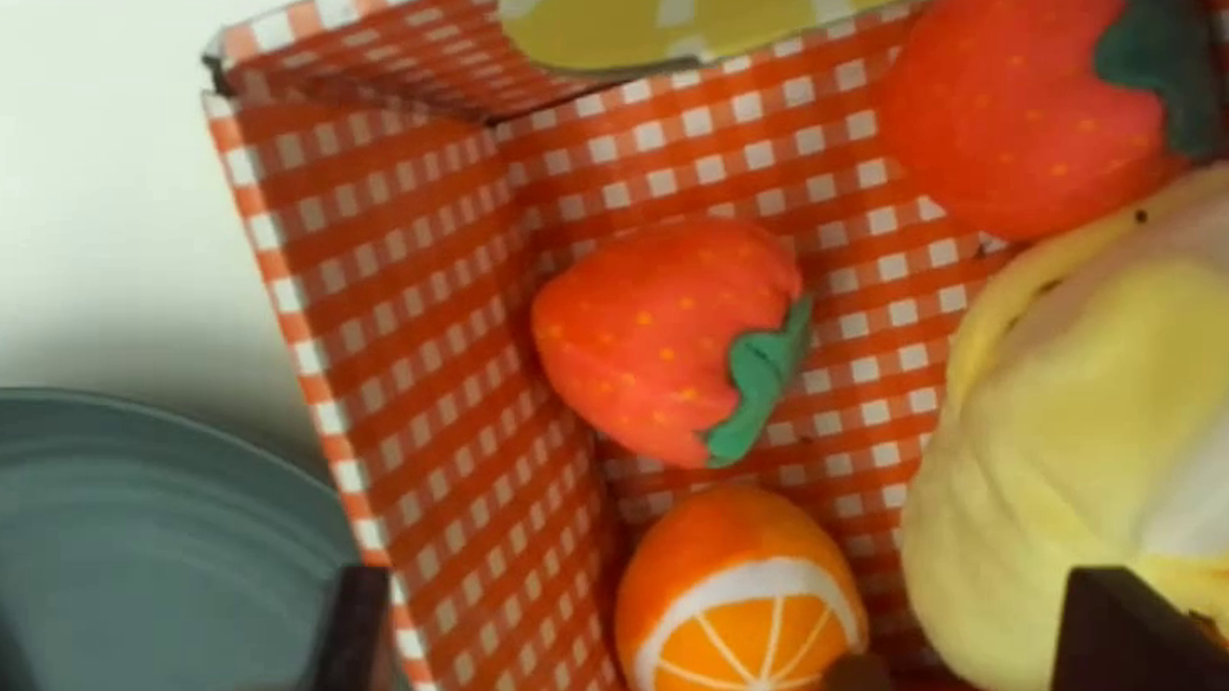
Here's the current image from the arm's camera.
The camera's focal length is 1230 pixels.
the strawberry at [673, 321], width
[centimeters] Number only.

4.8

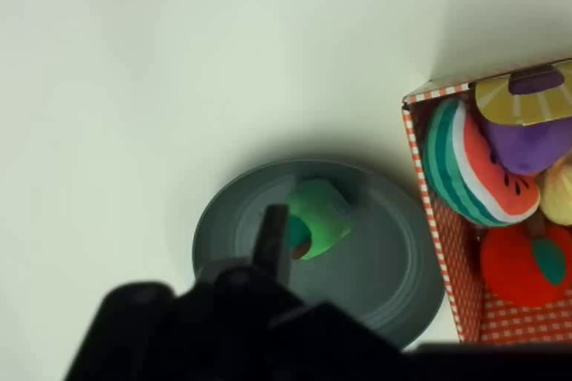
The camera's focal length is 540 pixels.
the watermelon slice, width
[centimeters] Number only.

4.9

